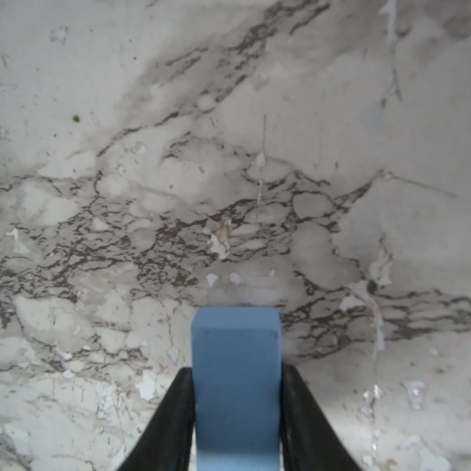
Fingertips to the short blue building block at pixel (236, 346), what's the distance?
0.022 m
